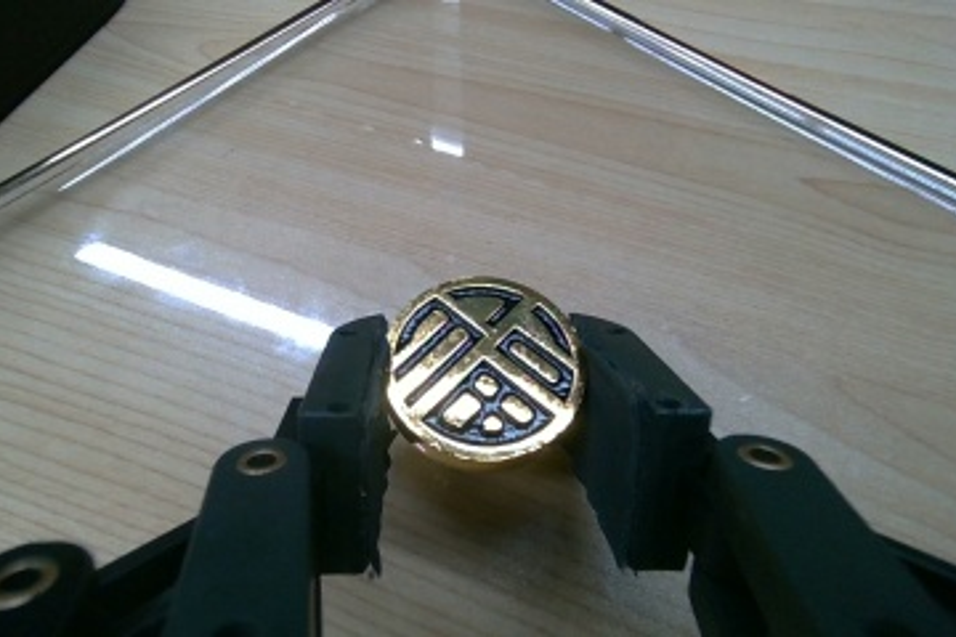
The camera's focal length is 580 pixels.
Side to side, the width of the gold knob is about one inch.
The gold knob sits three inches from the camera.
